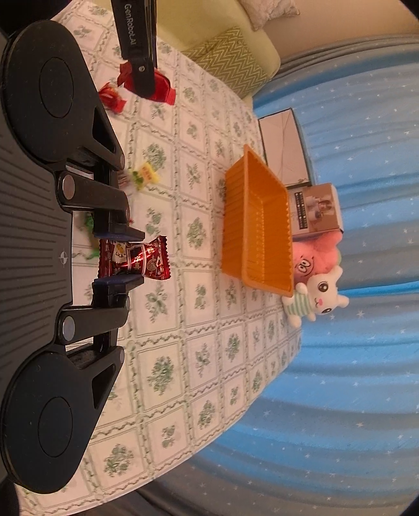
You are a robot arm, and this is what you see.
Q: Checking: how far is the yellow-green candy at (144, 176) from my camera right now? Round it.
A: I'd say 30 cm.
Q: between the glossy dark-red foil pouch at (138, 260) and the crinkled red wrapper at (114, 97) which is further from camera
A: That would be the crinkled red wrapper.
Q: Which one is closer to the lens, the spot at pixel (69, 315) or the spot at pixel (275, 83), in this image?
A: The spot at pixel (69, 315) sits closer.
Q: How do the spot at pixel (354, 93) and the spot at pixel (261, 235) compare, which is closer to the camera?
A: The spot at pixel (261, 235) is in front.
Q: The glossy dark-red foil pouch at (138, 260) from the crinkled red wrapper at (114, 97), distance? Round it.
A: roughly 26 cm
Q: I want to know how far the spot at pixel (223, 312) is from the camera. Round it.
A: Close to 42 cm.
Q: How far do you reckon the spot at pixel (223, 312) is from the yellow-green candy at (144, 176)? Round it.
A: About 26 cm apart.
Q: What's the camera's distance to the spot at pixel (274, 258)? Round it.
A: Depth: 54 cm.
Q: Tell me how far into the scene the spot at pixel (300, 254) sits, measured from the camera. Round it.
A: Roughly 62 cm.
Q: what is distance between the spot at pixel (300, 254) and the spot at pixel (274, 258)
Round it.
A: It comes to 14 cm.
